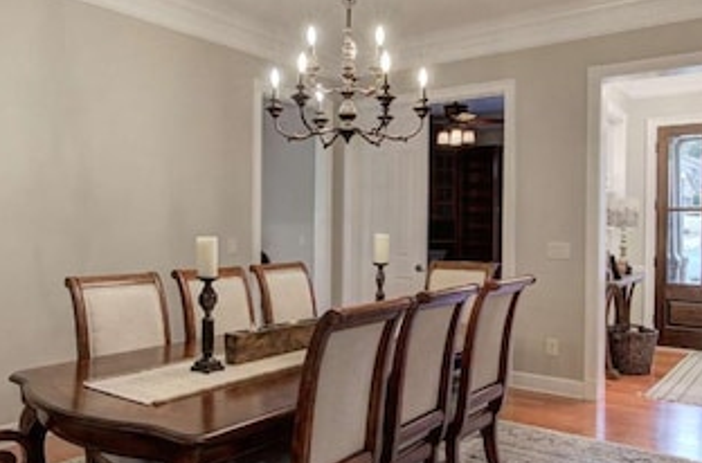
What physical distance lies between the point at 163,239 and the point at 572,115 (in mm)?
3011

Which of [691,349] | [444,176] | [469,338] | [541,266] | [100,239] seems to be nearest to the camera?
[469,338]

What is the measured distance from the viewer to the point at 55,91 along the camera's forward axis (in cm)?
354

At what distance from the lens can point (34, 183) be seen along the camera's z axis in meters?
3.44

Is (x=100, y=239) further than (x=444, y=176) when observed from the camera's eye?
No

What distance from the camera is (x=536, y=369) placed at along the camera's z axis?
4.80 m

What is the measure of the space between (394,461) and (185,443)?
0.93 m

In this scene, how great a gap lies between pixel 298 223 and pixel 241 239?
4.62ft

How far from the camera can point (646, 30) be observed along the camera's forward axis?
14.3ft

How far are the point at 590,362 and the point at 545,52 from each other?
2.27 metres

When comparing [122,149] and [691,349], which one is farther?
[691,349]

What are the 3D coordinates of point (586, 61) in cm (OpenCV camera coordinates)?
(165, -120, 456)

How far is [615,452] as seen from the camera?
3.52 m

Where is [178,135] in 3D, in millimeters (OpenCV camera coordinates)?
(-1191, -657, 4277)

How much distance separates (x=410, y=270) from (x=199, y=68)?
250 centimetres

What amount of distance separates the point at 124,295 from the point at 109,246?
1218 mm

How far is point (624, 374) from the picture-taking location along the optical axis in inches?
212

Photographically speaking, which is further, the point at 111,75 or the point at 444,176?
the point at 444,176

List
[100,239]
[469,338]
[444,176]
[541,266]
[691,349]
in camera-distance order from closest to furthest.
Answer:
[469,338] → [100,239] → [541,266] → [691,349] → [444,176]

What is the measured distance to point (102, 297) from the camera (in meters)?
2.66

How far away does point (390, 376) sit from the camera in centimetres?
223

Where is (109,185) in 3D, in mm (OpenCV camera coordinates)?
(-1504, -285, 3829)

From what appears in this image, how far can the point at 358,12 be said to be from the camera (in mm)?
4575
